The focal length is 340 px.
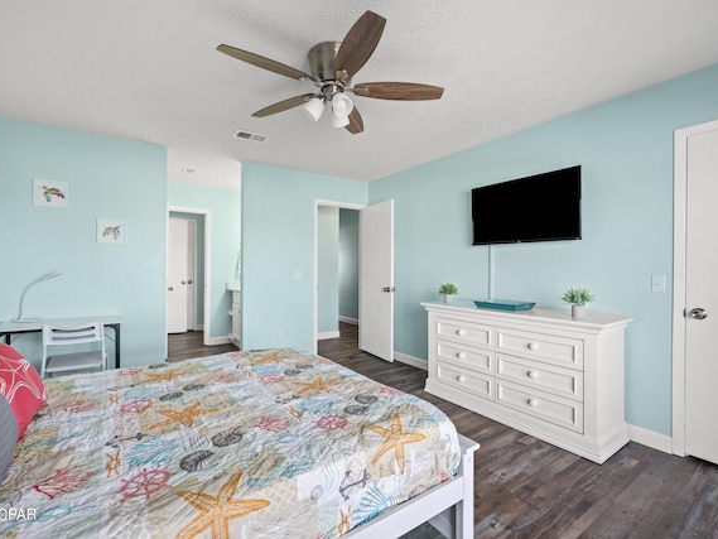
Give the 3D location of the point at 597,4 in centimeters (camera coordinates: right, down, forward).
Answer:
(113, -126, 166)

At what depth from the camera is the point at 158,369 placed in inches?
79.1

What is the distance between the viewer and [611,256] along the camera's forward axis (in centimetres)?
264

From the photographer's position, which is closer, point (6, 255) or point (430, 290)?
point (6, 255)

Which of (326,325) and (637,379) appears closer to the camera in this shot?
(637,379)

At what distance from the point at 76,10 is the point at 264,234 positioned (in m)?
2.67

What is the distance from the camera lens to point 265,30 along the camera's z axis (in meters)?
1.78

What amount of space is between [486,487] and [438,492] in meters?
0.87

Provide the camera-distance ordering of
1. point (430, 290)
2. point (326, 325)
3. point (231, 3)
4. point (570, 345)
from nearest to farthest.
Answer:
point (231, 3) < point (570, 345) < point (430, 290) < point (326, 325)

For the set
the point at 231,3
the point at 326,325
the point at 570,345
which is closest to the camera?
the point at 231,3

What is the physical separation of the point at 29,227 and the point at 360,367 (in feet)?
11.8

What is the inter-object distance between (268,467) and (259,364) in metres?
1.13

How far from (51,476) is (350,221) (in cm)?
694

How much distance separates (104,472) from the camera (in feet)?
3.37

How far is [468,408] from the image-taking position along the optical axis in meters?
3.06

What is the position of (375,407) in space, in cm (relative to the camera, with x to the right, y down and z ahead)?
(7, 61, 153)

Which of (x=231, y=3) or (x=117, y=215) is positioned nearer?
(x=231, y=3)

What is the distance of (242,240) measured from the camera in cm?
400

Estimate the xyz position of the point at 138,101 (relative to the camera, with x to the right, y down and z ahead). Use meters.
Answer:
(-1.68, -1.28, 2.54)

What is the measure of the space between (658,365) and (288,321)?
3.53m

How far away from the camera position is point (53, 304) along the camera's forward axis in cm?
304

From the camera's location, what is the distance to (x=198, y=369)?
202 cm

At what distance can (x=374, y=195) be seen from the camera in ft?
16.4
